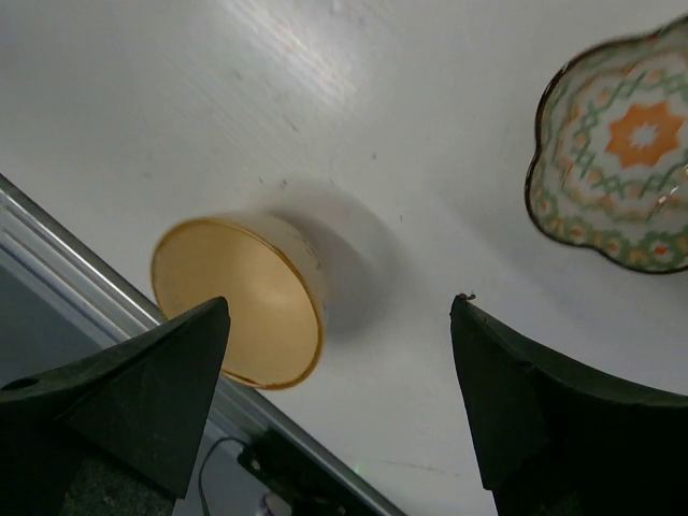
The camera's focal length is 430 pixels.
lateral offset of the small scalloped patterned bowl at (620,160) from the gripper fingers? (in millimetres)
Right: 129 mm.
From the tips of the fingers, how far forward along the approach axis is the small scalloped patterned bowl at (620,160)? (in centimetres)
7.7 cm.
